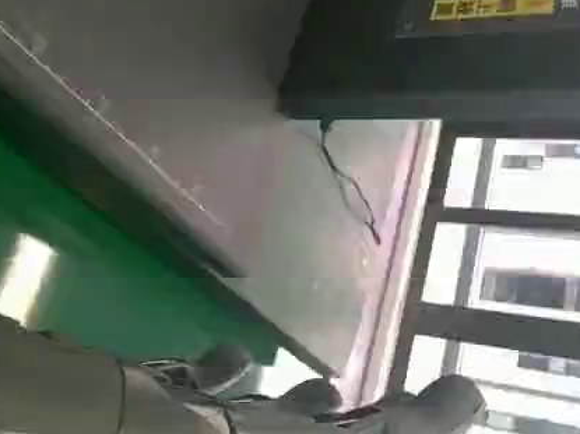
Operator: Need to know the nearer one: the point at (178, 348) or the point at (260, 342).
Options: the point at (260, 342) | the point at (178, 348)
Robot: the point at (178, 348)
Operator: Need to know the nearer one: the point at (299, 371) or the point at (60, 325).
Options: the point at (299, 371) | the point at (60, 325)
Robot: the point at (60, 325)
